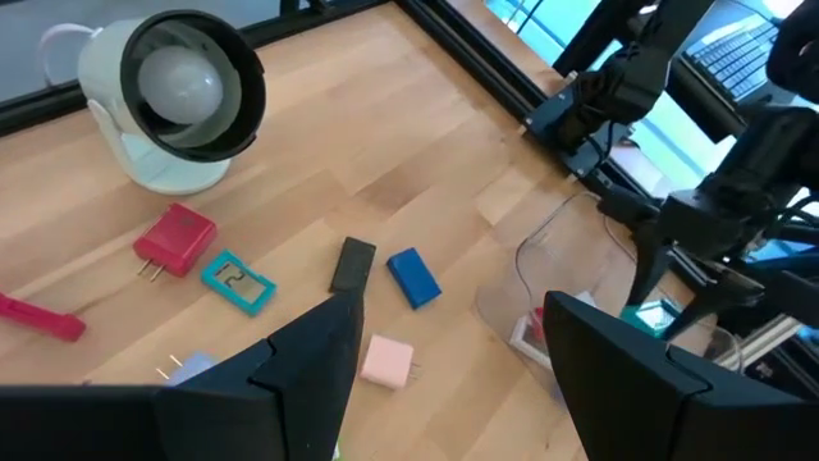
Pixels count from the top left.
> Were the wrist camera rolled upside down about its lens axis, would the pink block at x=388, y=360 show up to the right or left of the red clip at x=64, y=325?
left
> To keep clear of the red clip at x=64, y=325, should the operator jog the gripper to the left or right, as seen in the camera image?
right
